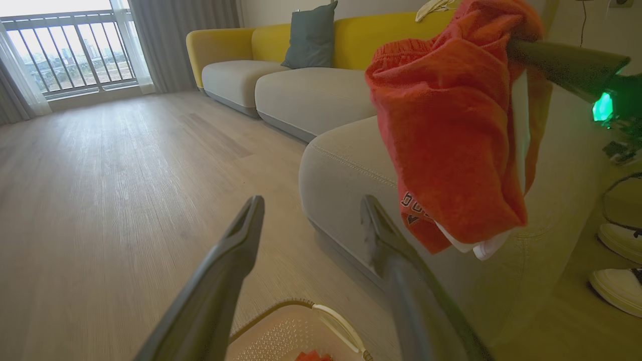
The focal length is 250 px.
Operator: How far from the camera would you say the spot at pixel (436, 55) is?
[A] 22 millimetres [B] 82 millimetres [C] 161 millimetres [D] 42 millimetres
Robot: C
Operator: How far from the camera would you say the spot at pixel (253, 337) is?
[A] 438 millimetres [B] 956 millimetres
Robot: A
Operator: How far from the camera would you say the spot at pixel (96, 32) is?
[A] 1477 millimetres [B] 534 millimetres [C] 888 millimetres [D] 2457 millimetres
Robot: D
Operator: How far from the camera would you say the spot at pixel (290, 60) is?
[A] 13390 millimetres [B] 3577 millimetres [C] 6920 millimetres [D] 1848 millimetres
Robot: D
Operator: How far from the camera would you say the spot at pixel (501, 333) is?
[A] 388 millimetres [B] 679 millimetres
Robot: A
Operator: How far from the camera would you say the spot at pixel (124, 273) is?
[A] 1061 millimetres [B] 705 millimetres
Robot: B
